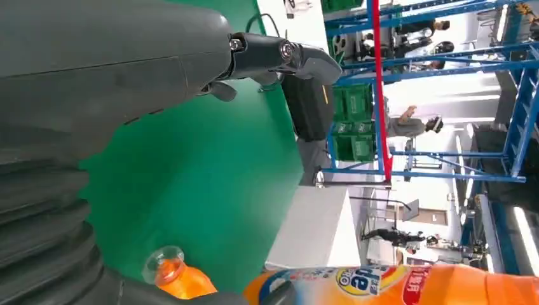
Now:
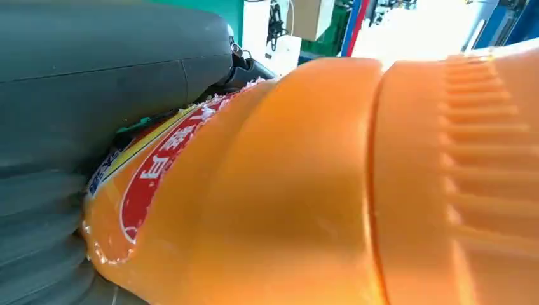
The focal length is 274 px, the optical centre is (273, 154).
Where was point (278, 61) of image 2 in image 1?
[301, 19]
